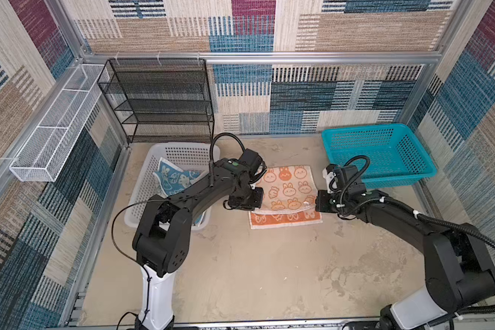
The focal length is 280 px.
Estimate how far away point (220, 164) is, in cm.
69.3
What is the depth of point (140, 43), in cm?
92.9
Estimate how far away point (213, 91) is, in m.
1.098
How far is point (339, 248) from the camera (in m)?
0.914
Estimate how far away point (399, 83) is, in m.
1.079
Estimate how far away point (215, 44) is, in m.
0.945
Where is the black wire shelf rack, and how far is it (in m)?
(157, 100), 1.123 m
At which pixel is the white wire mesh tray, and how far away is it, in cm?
(81, 89), 90.4 cm
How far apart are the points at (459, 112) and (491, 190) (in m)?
0.258
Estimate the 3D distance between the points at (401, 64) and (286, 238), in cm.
74.3
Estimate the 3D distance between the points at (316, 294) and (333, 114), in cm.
71.5
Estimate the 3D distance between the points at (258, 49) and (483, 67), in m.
0.660
